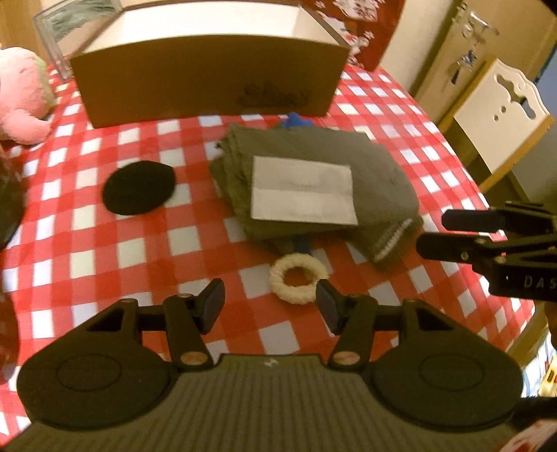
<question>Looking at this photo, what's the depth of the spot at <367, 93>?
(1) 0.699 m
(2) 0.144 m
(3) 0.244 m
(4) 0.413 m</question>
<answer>(4) 0.413 m</answer>
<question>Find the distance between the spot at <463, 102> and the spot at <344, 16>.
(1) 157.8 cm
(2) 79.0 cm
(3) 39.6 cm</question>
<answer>(2) 79.0 cm</answer>
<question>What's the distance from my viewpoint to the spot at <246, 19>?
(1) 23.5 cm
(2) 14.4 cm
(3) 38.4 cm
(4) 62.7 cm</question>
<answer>(3) 38.4 cm</answer>
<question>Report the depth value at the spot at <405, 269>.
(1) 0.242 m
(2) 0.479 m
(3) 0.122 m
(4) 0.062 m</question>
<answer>(1) 0.242 m</answer>
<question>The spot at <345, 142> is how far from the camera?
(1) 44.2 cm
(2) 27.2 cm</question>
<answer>(2) 27.2 cm</answer>
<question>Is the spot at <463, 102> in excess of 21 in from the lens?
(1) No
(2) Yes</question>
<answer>(2) Yes</answer>
